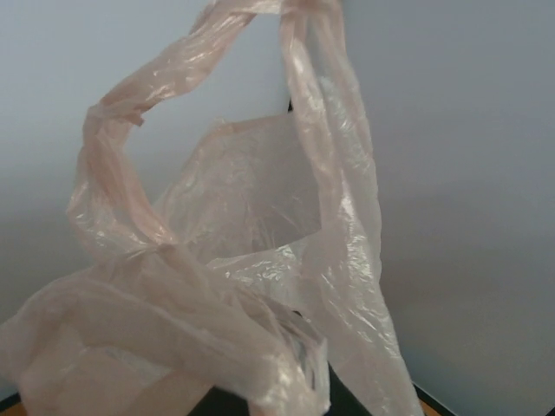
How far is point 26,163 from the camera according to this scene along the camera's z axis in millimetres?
387

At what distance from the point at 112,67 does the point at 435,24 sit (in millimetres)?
455

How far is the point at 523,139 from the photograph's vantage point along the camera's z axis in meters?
0.467

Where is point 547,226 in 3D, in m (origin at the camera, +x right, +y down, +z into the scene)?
(0.387, 0.025, 0.476)

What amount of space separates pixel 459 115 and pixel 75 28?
520mm

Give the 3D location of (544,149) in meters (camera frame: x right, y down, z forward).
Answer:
(0.365, -0.081, 0.455)

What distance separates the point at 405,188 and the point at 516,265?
0.205 metres

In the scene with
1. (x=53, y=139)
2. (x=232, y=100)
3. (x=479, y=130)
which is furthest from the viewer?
(x=232, y=100)

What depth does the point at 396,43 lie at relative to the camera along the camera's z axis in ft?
1.777

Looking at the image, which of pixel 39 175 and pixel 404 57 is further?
pixel 404 57

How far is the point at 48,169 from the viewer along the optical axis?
0.408 metres

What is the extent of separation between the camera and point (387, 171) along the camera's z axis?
2.017 ft

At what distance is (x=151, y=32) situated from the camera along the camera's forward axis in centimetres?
42.1

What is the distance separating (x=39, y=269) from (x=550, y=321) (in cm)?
74.1

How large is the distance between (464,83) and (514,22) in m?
0.088

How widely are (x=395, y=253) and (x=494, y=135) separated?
26.3 cm

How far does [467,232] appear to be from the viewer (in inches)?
21.66

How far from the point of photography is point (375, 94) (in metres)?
0.591

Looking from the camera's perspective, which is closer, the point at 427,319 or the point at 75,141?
the point at 75,141

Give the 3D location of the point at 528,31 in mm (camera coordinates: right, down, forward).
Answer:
(326, -228, 432)

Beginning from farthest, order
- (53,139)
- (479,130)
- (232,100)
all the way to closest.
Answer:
(232,100) > (479,130) > (53,139)

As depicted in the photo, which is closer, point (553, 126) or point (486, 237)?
point (553, 126)

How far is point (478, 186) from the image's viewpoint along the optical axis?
0.521m
